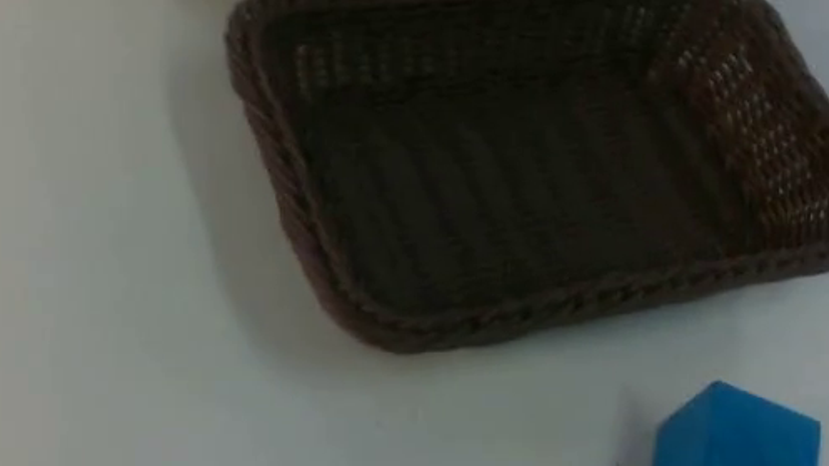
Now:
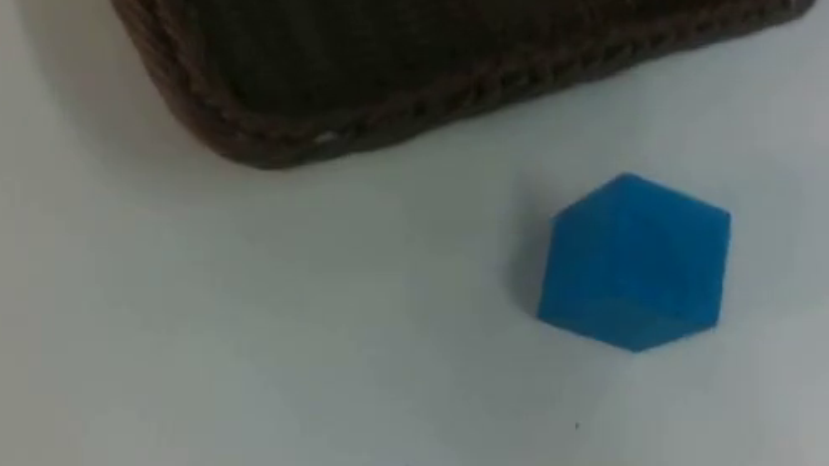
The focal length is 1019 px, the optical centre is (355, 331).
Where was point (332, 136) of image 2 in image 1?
[452, 329]
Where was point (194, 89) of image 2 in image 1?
[341, 288]
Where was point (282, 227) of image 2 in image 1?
[408, 418]
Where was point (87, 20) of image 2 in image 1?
[260, 251]
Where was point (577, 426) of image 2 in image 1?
out of view
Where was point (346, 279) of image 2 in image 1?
[463, 465]
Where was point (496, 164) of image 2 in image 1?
[601, 378]
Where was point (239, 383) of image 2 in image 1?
out of view
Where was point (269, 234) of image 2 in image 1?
[397, 423]
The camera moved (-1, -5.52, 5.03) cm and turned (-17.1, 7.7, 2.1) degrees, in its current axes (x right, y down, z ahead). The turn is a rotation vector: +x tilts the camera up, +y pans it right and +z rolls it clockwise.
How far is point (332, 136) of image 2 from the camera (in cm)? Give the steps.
Match in image 1: (452, 329)
Lens distortion: small
Corrected for the turn = (452, 329) rotated by (17.1, -7.7, -2.1) degrees = (309, 14)
Disparity in y = 14 − 136 = -122 px
Pixels from centre = 14 − 331 = -317 px
Depth = (focal length × move down − pixels from centre × move ahead) / disparity = (1019 × (-5.52) − (-317) × 5.03) / (-122) = (-5624.88 − (-1594.51)) / (-122) = -4030.37 / (-122) = 33.0 cm
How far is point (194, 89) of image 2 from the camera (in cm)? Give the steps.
Match in image 1: (341, 288)
Lens distortion: small
Corrected for the turn = (341, 288) rotated by (17.1, -7.7, -2.1) degrees = (189, -30)
Disparity in y = -30 − 89 = -119 px
Pixels from centre = -30 − 331 = -361 px
Depth = (focal length × move down − pixels from centre × move ahead) / disparity = (1019 × (-5.52) − (-361) × 5.03) / (-119) = (-5624.88 − (-1815.83)) / (-119) = -3809.05 / (-119) = 32.0 cm
